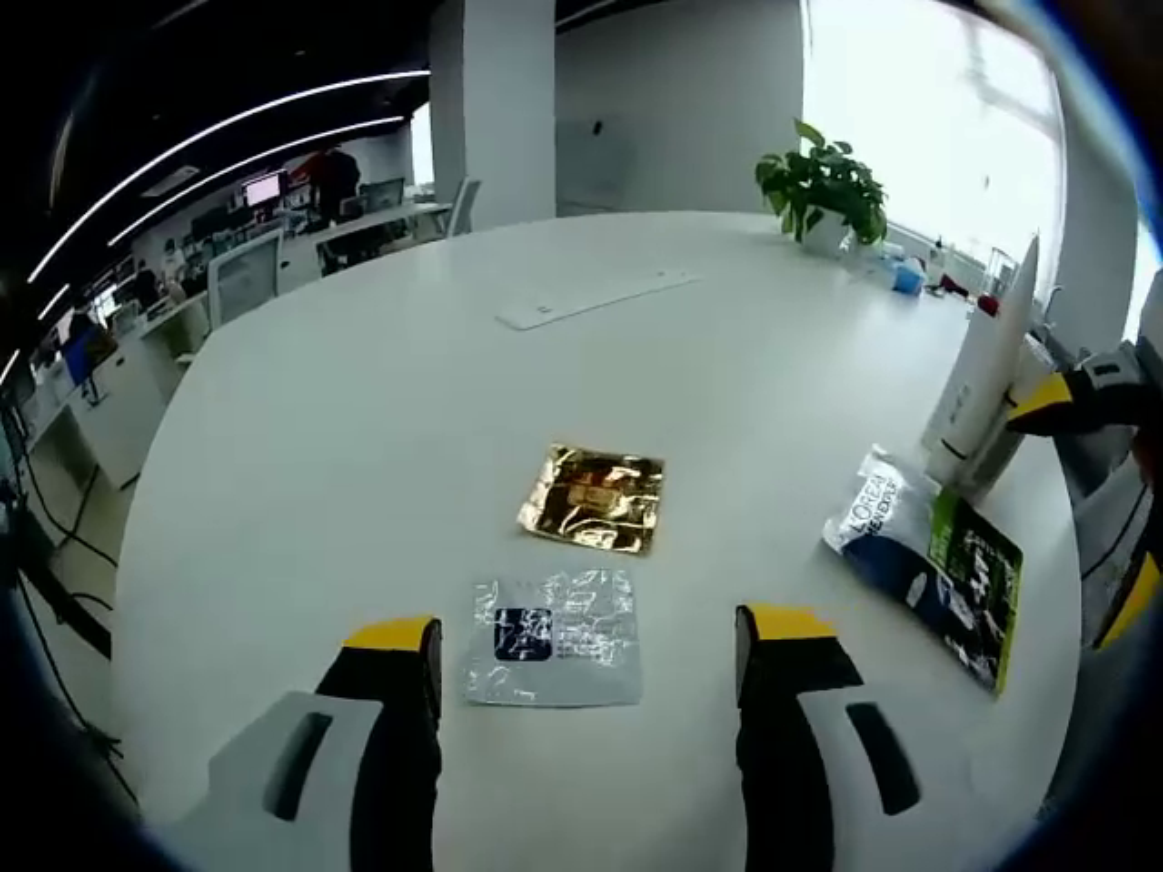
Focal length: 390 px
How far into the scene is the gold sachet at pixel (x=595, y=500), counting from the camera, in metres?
0.188 m
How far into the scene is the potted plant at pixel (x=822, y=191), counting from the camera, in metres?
0.644 m
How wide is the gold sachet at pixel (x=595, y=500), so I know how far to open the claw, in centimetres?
6.2 cm
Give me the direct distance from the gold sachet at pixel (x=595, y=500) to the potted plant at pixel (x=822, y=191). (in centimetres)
93.2 cm
